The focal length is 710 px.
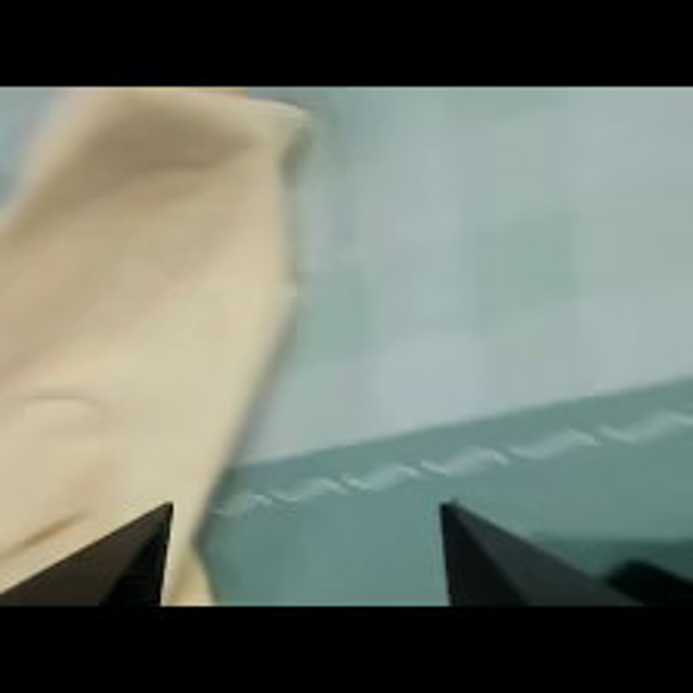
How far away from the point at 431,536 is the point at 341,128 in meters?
0.183

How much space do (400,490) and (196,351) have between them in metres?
0.115

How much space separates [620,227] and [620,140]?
0.102ft

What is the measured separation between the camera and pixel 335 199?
11.77 inches

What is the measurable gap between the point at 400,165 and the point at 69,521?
0.823 feet

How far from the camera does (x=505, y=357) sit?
11.59 inches

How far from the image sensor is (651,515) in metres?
0.294

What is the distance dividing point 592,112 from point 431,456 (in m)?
0.150

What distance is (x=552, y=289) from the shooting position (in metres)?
0.282

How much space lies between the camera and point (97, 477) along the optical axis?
14.57 inches

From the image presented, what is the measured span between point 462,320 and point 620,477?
3.63 inches

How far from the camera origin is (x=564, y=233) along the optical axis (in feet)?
0.902

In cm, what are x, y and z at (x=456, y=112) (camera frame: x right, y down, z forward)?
(6.0, -10.6, 27.6)

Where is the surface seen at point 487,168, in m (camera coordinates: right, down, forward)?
(0.073, -0.085, 0.278)

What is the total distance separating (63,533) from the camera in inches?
15.21

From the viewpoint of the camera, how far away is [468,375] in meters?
0.301

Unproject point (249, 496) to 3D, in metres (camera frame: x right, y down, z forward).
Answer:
(-0.025, 0.055, 0.348)

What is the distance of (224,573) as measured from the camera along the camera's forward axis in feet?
1.194
